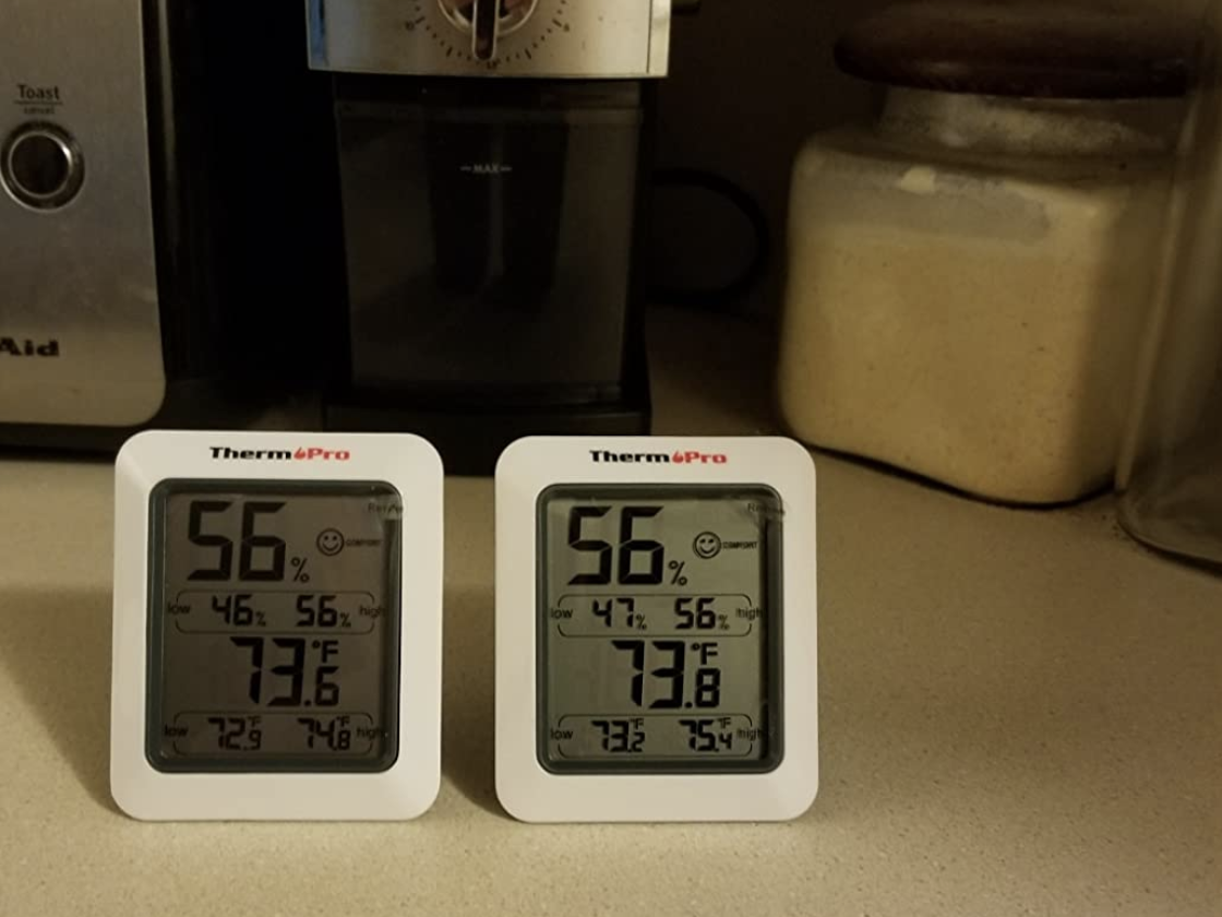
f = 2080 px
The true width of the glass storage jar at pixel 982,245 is 116 mm.
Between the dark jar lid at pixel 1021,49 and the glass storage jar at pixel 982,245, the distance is 61 mm.
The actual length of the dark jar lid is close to 108 mm.
